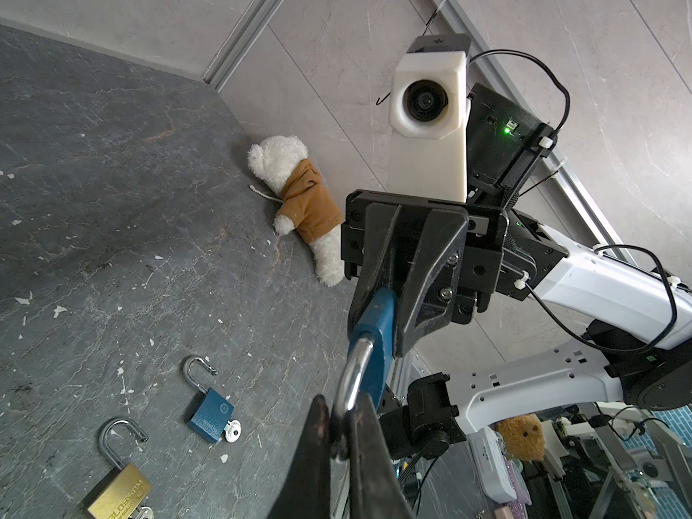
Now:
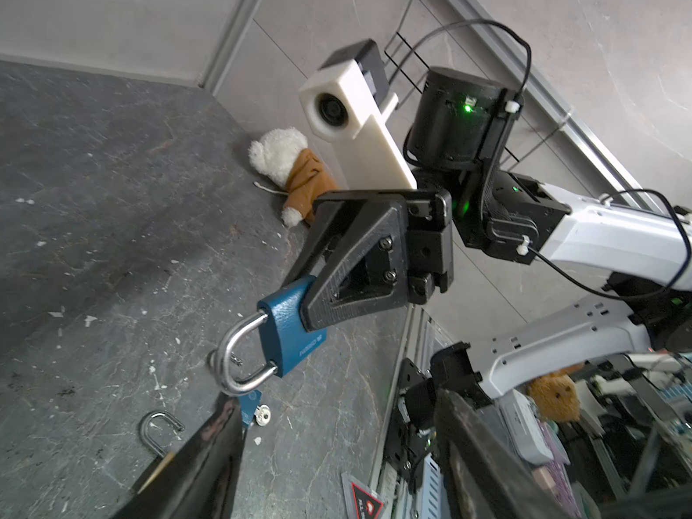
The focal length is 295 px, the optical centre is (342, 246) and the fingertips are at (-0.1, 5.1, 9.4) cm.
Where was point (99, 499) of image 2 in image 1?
[43, 512]
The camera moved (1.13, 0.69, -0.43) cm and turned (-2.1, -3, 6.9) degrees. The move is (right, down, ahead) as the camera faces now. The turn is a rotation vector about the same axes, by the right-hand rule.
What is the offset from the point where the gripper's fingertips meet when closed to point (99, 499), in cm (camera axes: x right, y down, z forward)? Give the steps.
In image 1: (43, 512)
Lens distortion: small, but non-square pixels can throw off triangulation
Estimated depth ≈ 22.2 cm
Right of the camera ≈ -18.3 cm
Down from the camera ≈ 17.8 cm
Offset = (right, down, depth) - fingertips = (-18.3, 17.8, 22.2) - (-0.1, 5.1, 9.4) = (-18.2, 12.7, 12.8) cm
Between the fingers? no
